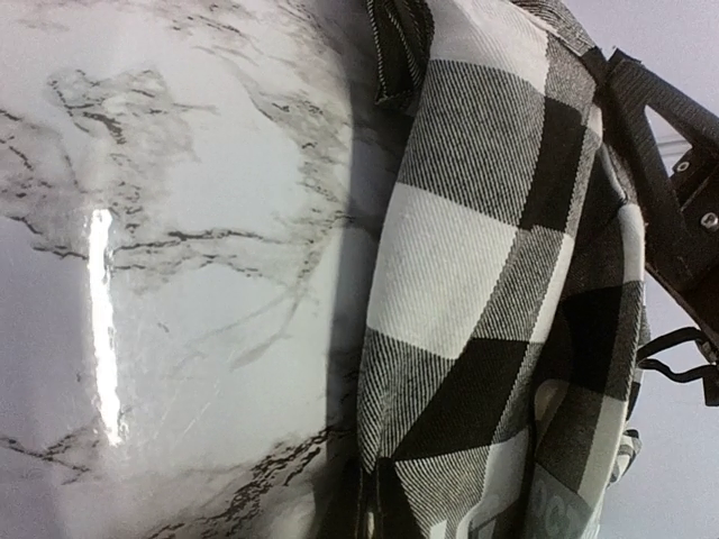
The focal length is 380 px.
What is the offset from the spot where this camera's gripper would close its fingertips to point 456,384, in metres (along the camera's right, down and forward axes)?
(0.023, -0.025, 0.002)

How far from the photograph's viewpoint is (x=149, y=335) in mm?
62

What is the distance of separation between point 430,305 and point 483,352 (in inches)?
0.87

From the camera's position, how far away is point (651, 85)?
9.2 centimetres

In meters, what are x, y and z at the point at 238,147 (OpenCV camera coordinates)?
(-0.028, -0.029, 0.078)

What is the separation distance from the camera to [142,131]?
0.06m

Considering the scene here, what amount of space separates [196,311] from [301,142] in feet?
0.16

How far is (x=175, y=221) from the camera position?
67 millimetres

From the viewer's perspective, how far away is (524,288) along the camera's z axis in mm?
96

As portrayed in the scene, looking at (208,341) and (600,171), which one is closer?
(208,341)

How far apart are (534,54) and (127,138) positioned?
99mm

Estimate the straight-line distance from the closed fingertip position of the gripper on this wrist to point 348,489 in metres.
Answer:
0.02

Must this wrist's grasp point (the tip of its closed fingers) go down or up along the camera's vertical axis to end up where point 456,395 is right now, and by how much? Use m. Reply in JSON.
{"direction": "up", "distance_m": 0.021}

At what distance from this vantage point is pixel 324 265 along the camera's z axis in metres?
0.09

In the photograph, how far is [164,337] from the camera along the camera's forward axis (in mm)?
64

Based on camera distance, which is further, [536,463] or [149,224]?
[536,463]

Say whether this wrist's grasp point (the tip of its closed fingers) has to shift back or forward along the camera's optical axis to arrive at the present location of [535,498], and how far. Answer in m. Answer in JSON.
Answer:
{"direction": "forward", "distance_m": 0.033}

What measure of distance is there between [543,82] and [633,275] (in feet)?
0.22

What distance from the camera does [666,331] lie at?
0.50 meters

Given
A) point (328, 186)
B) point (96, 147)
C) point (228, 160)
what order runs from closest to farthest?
1. point (96, 147)
2. point (228, 160)
3. point (328, 186)

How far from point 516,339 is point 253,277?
0.07m

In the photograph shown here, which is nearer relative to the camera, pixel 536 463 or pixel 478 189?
pixel 478 189

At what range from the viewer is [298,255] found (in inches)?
3.48

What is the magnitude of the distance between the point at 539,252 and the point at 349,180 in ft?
0.18

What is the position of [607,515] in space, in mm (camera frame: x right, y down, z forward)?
(463, 460, 527)

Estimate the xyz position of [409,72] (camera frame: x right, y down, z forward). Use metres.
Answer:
(0.013, -0.062, 0.102)

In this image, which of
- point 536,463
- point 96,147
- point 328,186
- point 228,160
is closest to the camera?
point 96,147
